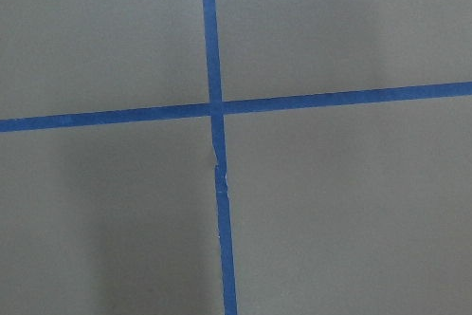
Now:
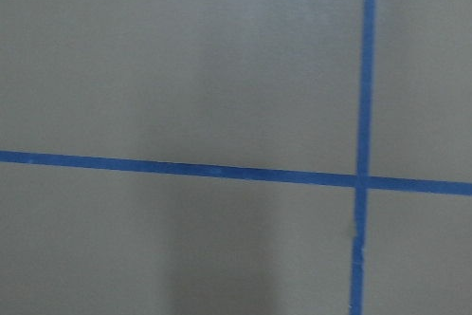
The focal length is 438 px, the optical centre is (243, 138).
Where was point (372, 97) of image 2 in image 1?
[217, 19]
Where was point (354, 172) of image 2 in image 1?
[207, 100]
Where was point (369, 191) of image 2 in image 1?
[224, 117]
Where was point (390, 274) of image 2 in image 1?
[255, 198]
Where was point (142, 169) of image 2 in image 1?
out of view
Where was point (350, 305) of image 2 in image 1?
[220, 235]
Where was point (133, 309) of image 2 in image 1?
out of view
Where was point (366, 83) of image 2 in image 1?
[208, 6]
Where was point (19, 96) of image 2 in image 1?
out of view
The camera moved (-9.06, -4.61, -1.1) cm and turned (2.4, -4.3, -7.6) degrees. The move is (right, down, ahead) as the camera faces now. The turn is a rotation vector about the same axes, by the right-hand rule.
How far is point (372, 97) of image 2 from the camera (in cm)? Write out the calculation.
Same point in image 1: (217, 19)
Lens distortion: small
Without the rotation = (217, 19) rotated by (-2.4, 4.3, 7.6) degrees = (264, 38)
Shift in x = 264 - 372 = -108 px
Pixels from centre = 264 - 243 = 21 px
Depth = (focal length * move right - pixels from centre * move ahead) / shift = (438 * (-9.06) - 21 * (-1.1)) / (-108) = (-3968.28 - (-23.1)) / (-108) = -3945.18 / (-108) = 36.5 cm
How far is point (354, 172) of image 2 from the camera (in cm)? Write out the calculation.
Same point in image 1: (207, 100)
Lens distortion: small
Without the rotation = (207, 100) rotated by (-2.4, 4.3, 7.6) degrees = (244, 116)
Shift in x = 244 - 354 = -110 px
Pixels from centre = 244 - 243 = 1 px
Depth = (focal length * move right - pixels from centre * move ahead) / shift = (438 * (-9.06) - 1 * (-1.1)) / (-110) = (-3968.28 - (-1.1)) / (-110) = -3967.18 / (-110) = 36.1 cm
